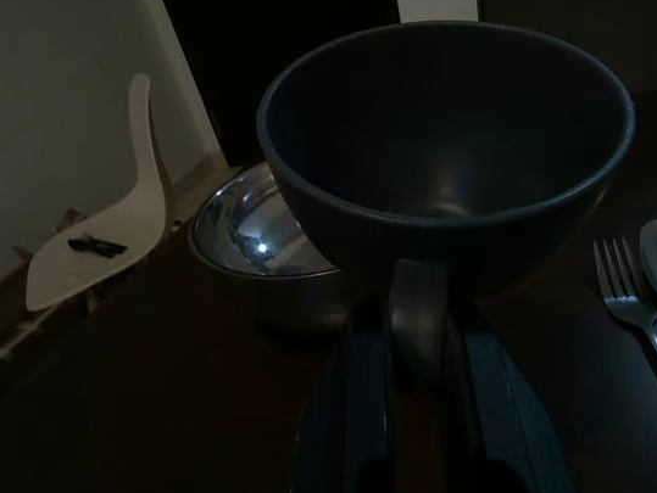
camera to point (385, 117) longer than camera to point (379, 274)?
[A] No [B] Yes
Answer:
[B] Yes
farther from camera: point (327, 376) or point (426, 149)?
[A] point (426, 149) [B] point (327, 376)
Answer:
[A] point (426, 149)
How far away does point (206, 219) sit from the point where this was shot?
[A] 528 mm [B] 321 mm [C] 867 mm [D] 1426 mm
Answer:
[B] 321 mm
